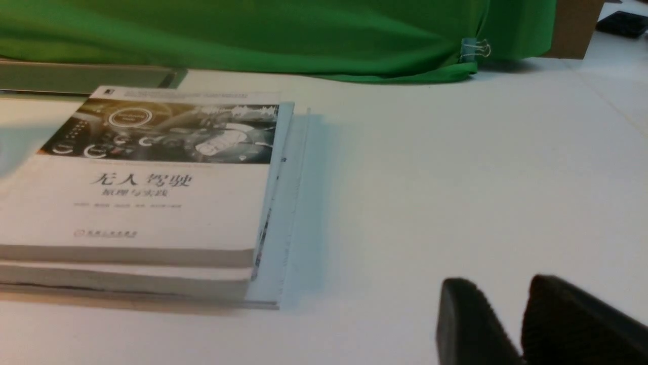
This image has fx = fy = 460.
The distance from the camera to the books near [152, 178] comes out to 30 centimeters.
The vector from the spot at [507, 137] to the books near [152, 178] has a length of 31 centimeters.
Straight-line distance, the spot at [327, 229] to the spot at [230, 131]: 11 centimeters.
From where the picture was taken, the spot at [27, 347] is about 25 centimeters away.
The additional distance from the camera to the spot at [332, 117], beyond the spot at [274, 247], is 16 centimeters.
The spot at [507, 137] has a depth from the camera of 43 centimeters.
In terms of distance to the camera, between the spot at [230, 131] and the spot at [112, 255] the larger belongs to the spot at [230, 131].
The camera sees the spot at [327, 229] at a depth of 32 centimeters.
